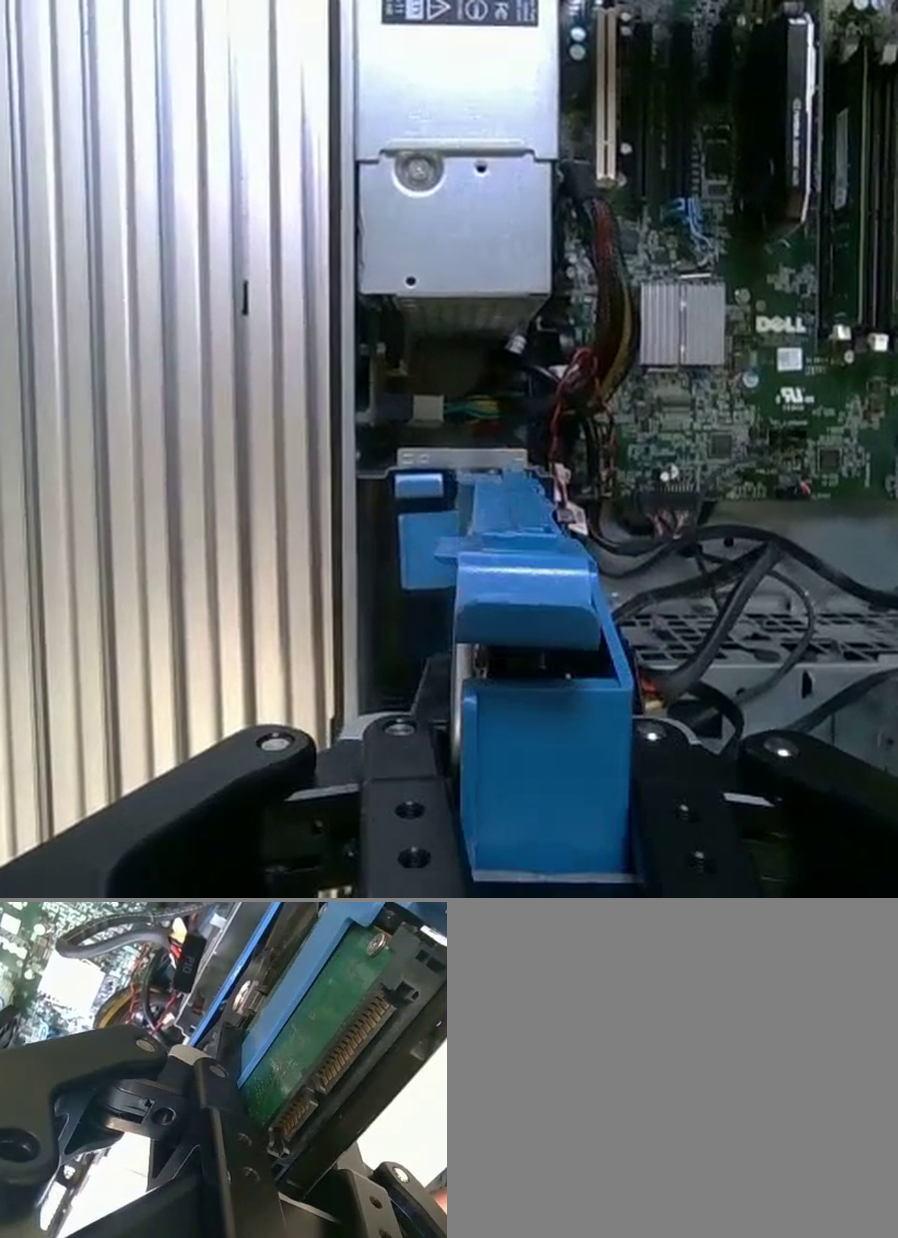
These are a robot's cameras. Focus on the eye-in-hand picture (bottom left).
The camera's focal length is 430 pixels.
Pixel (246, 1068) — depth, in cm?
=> 12.8 centimeters
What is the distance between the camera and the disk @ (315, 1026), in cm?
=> 11.0 centimeters
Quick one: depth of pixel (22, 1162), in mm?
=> 67 millimeters
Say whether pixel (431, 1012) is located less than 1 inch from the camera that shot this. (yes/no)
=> No
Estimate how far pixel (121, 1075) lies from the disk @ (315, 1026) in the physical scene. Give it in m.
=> 0.049 meters
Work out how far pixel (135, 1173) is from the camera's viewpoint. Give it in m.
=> 0.292 meters
